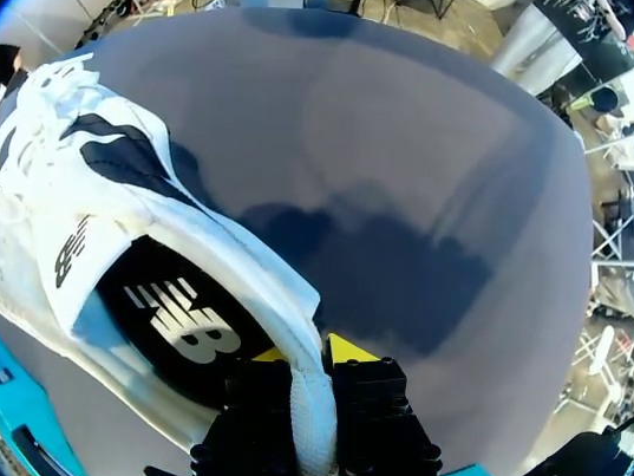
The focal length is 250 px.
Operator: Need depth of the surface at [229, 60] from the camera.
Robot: 8.6 inches
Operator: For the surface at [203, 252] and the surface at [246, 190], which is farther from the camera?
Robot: the surface at [246, 190]
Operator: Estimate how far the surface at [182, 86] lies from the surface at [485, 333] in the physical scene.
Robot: 17.6 inches
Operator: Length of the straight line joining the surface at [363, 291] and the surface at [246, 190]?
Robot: 5.4 inches
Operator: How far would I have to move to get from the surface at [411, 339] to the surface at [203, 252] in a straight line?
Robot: 8.5 inches
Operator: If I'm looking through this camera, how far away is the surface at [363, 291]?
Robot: 8.6 inches
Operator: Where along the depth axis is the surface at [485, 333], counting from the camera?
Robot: 8.9 inches
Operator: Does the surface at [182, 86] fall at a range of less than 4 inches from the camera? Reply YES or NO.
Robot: NO
